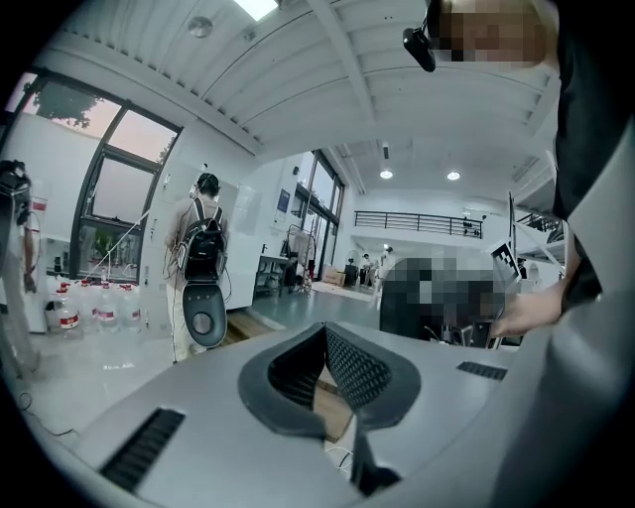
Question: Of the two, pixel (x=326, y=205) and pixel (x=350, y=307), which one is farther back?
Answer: Pixel (x=326, y=205).

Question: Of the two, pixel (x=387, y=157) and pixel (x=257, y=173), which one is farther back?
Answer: Pixel (x=387, y=157).

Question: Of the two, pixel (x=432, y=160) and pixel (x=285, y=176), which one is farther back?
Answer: Pixel (x=432, y=160).

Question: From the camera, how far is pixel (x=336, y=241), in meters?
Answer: Approx. 6.62 m.

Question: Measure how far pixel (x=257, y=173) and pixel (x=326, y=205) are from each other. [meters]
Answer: Approx. 3.65 m.

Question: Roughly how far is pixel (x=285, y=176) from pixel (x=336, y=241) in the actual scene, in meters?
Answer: Approx. 4.07 m.

